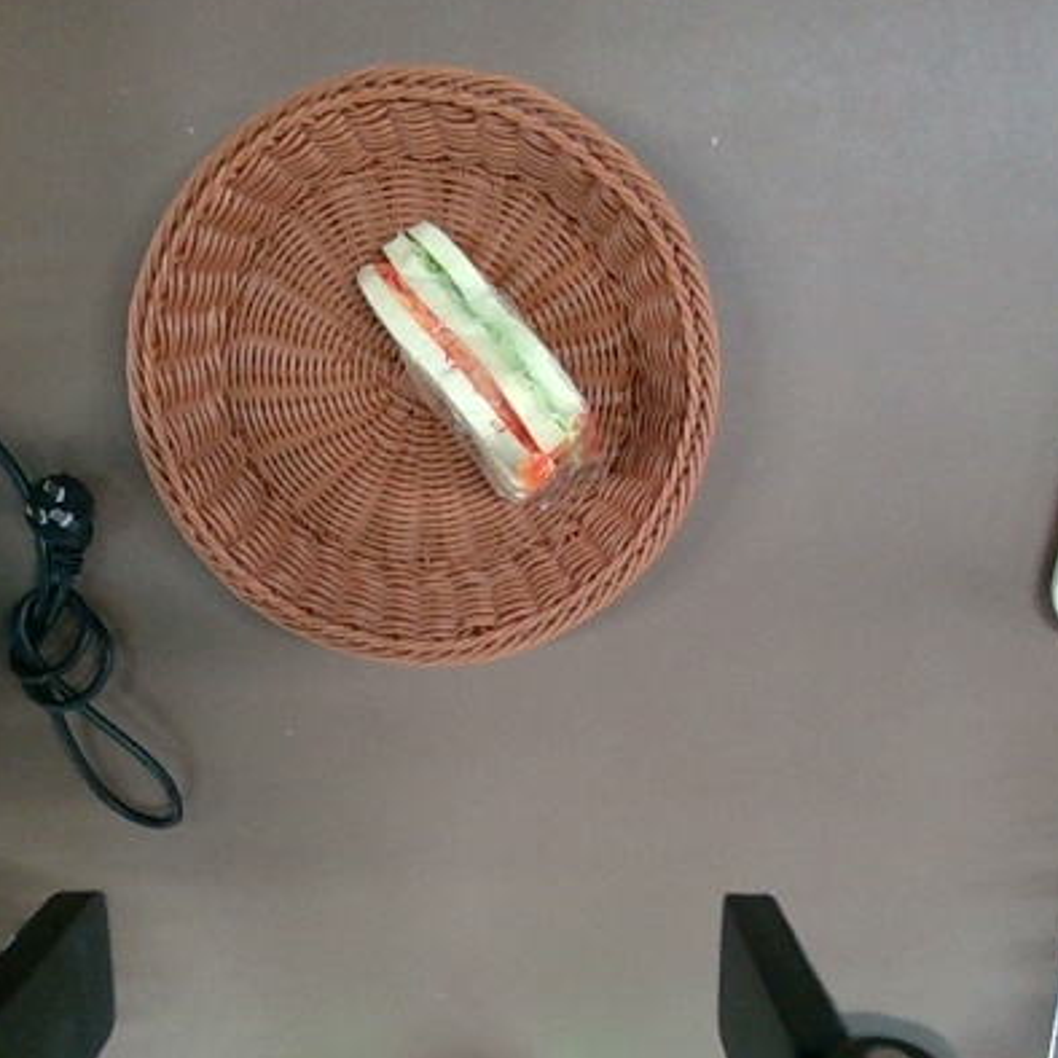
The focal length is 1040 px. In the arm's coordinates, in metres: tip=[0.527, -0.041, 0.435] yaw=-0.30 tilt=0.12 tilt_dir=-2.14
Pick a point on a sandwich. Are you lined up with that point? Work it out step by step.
Sandwich: at (473, 363)
Spot straight below the gripper: (500, 452)
Offset right in the picture ≈ -0.009 m
Offset up in the picture ≈ 0.056 m
Picture right, in the arm's axes = (cos(yaw), sin(yaw)) = (cos(-0.30), sin(-0.30)) = (0.955, -0.296)
Picture up, in the arm's axes = (-sin(yaw), cos(yaw)) = (0.296, 0.955)
Move = offset right × picture right + offset up × picture up = -0.009 × (0.955, -0.296) + 0.056 × (0.296, 0.955) = (0.008, 0.056) m
Target = tip + move = (0.527, -0.041) + (0.008, 0.056) = (0.535, 0.015) m
Distance to move = √(0.008² + 0.056²) = 0.057 m
Lined up (within 0.02 m)? 0.057 ≥ 0.02, so no
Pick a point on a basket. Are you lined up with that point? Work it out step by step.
Basket: at (256, 433)
Spot straight below the gripper: (500, 452)
Offset right in the picture ≈ -0.132 m
Offset up in the picture ≈ 0.014 m
Picture right, in the arm's axes = (cos(yaw), sin(yaw)) = (cos(-0.30), sin(-0.30)) = (0.955, -0.296)
Picture up, in the arm's axes = (-sin(yaw), cos(yaw)) = (0.296, 0.955)
Move = offset right × picture right + offset up × picture up = -0.132 × (0.955, -0.296) + 0.014 × (0.296, 0.955) = (-0.122, 0.052) m
Target = tip + move = (0.527, -0.041) + (-0.122, 0.052) = (0.405, 0.011) m
Distance to move = √((-0.122)² + 0.052²) = 0.133 m
Lined up (within 0.02 m)? 0.133 ≥ 0.02, so no
